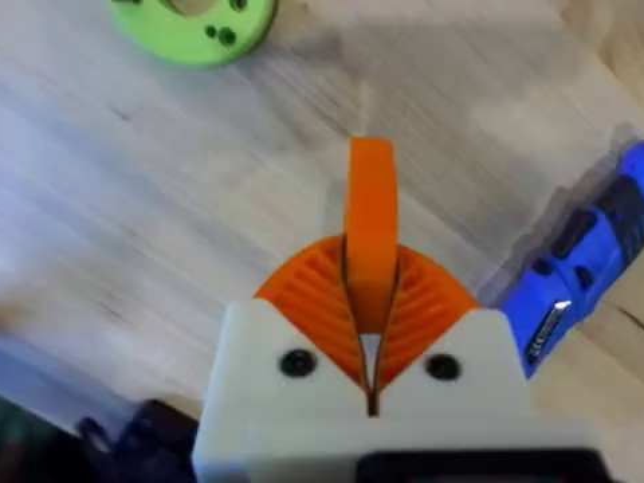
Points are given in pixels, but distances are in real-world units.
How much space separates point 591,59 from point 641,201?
93mm

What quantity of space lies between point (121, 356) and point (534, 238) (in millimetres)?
310

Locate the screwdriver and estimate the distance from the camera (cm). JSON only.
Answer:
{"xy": [586, 256], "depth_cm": 29.7}

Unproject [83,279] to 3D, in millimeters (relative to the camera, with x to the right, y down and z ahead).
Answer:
(-162, 26, 352)

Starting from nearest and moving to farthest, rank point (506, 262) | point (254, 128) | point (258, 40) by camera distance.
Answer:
point (258, 40)
point (254, 128)
point (506, 262)

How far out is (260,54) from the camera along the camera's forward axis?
0.289m

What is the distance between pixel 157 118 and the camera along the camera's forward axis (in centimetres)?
30.7

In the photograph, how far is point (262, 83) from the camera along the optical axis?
29.7 centimetres

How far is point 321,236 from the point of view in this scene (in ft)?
1.099

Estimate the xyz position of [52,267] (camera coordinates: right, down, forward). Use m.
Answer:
(-0.181, 0.018, 0.349)

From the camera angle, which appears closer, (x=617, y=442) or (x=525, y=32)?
(x=525, y=32)

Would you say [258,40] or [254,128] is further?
[254,128]

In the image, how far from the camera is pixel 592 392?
0.380 m

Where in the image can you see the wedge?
(372, 201)

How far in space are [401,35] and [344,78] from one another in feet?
0.137

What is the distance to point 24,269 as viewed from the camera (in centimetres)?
35.0

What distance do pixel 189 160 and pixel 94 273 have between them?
0.107 metres

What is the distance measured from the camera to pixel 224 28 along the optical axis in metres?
0.268

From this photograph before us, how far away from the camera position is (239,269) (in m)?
0.346
